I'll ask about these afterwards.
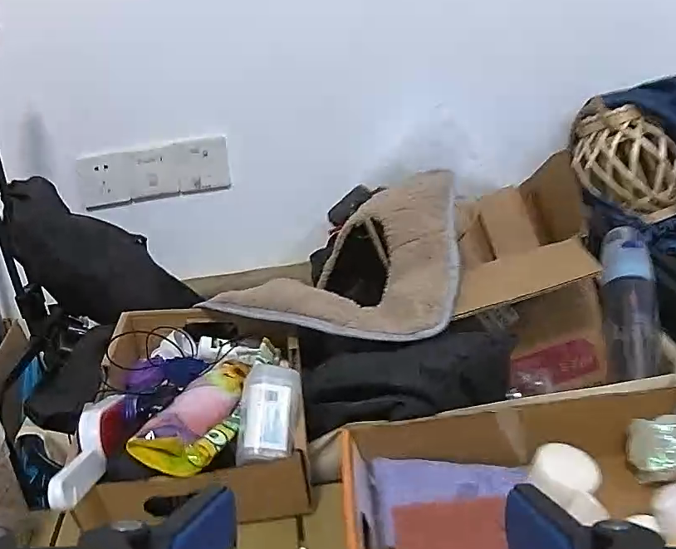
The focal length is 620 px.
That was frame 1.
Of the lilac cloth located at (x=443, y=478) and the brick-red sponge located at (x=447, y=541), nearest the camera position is the brick-red sponge.
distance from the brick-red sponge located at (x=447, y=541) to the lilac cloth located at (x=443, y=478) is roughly 3 inches
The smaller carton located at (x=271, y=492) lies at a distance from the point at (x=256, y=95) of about 26 inches.
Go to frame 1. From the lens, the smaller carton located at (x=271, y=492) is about 19 inches away.
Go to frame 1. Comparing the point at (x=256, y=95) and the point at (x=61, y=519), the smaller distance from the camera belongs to the point at (x=61, y=519).
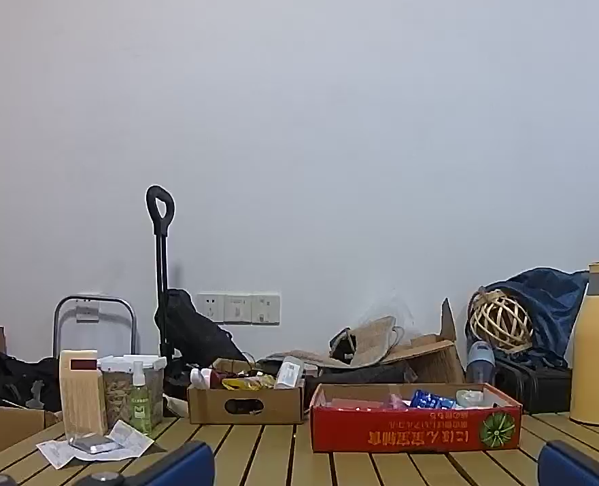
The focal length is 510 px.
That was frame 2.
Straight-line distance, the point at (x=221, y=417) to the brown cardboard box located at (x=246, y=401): 2 inches.
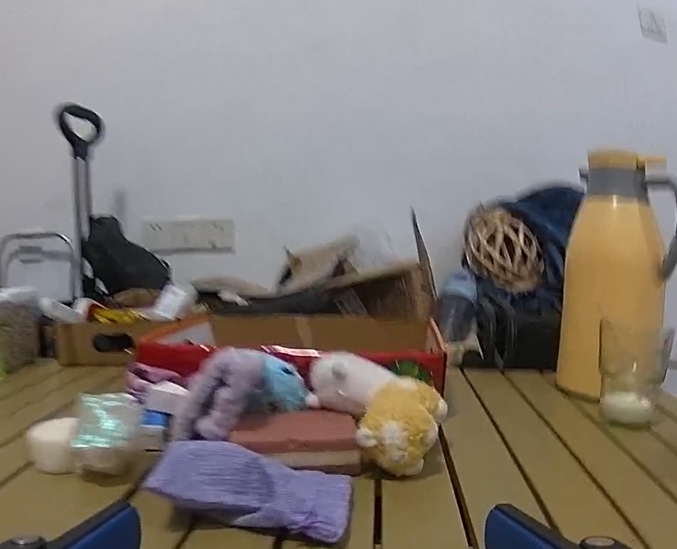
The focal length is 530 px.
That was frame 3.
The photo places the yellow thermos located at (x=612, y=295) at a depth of 22 inches.
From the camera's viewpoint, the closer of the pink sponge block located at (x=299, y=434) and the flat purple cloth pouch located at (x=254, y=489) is the flat purple cloth pouch.
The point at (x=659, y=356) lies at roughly 18 inches from the camera.
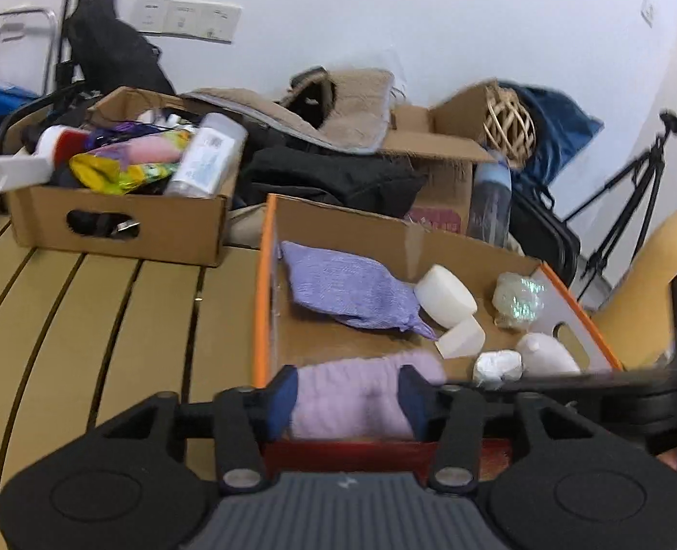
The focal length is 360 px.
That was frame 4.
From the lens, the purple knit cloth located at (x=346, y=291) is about 11 inches away.
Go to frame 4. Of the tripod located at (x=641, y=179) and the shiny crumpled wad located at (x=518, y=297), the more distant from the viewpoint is the tripod.
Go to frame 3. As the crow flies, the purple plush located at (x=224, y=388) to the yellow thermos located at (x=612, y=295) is 18 inches.
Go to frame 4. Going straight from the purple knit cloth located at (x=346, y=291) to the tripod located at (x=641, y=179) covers 40 inches.
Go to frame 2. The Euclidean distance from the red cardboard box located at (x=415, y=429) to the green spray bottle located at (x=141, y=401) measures 18 inches.
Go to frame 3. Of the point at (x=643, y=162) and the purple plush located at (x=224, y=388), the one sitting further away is the point at (x=643, y=162).
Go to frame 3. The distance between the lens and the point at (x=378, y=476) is 15 inches.
